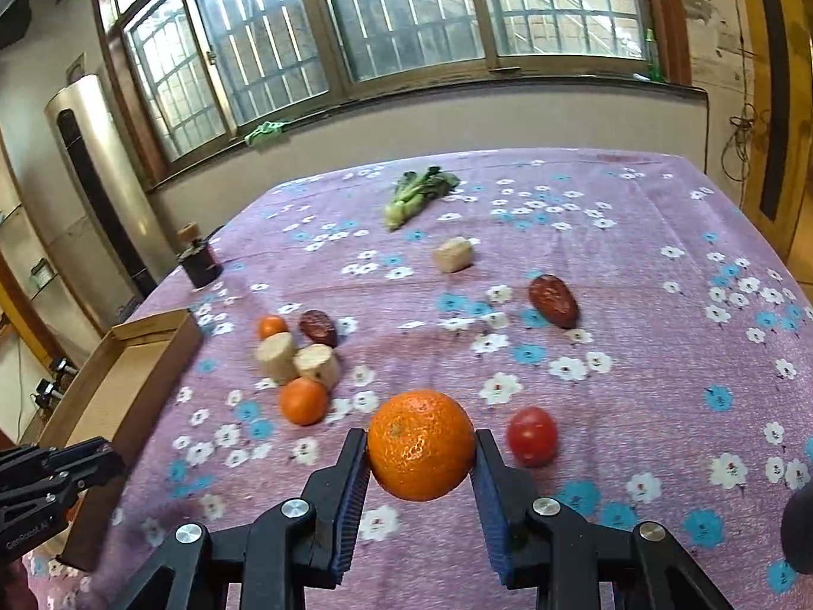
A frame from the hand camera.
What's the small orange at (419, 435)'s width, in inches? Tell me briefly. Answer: About 1.3 inches, judging by the image.
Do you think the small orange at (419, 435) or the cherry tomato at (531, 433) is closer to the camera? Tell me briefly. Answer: The small orange is in front.
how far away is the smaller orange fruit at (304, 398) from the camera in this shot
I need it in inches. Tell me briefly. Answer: I'd say 9.4 inches.
